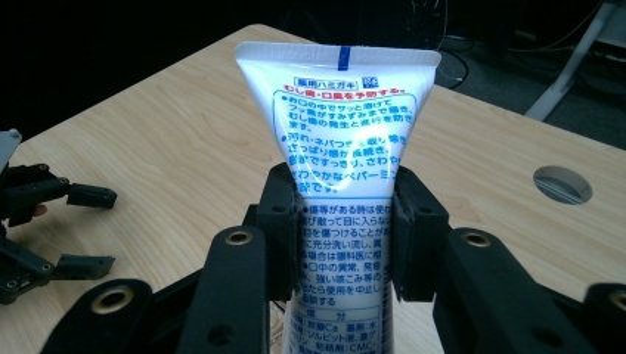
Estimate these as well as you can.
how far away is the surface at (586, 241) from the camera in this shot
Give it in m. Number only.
0.273
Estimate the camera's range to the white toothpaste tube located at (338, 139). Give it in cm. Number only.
9.1
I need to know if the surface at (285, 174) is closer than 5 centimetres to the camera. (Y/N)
N
